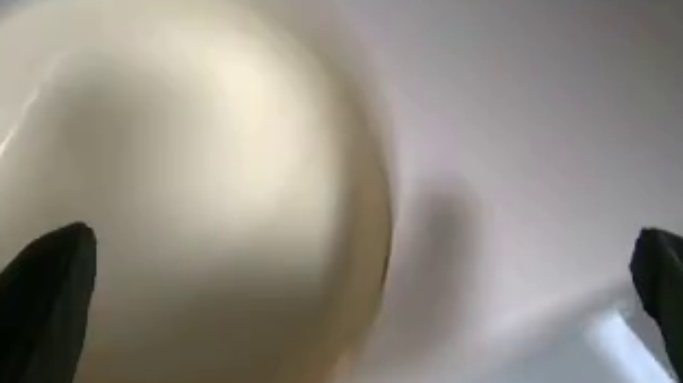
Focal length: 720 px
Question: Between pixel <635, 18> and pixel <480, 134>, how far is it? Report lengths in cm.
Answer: 6

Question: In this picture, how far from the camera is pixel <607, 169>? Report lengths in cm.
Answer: 21

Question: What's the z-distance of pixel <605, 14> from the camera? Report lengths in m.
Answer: 0.23

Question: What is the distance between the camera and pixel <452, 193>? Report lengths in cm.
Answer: 22

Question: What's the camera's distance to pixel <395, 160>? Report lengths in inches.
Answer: 9

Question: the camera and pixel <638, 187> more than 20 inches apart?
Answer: no

